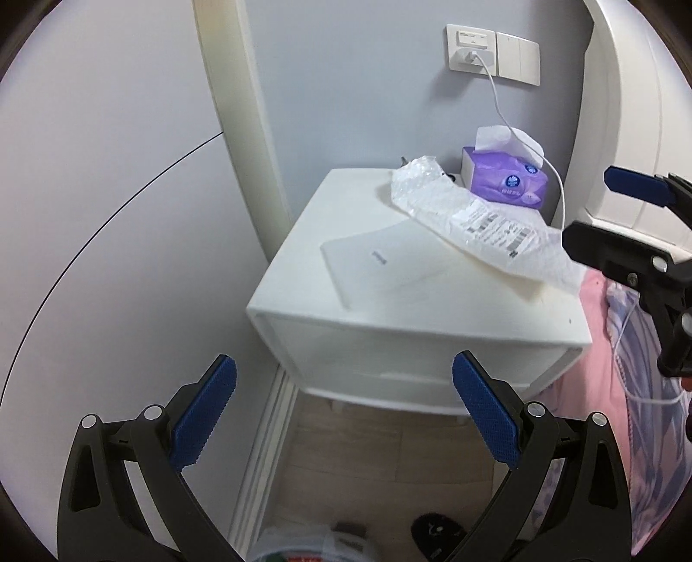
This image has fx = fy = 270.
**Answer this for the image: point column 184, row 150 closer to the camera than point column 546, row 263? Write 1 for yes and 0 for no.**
0

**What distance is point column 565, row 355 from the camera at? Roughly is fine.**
22 centimeters

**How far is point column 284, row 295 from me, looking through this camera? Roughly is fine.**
27 centimeters

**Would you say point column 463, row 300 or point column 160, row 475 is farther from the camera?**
Point column 463, row 300

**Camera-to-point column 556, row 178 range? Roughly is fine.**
37 centimeters

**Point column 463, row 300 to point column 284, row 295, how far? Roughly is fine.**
18 centimeters

